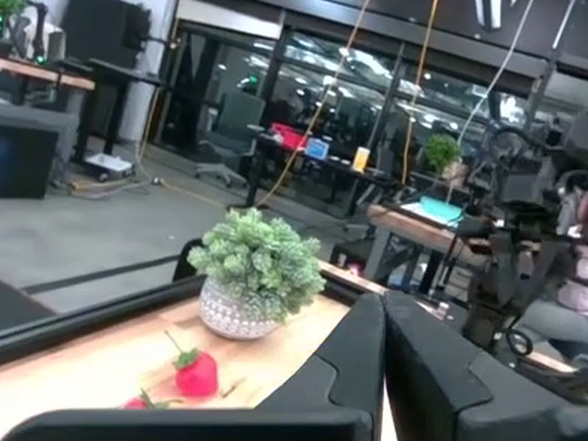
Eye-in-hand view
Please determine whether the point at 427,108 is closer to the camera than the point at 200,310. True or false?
False.

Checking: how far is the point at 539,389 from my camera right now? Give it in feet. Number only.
0.2

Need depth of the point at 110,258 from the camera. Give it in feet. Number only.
8.9

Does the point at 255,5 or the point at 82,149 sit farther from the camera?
point at 255,5

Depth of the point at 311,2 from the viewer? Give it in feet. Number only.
15.5

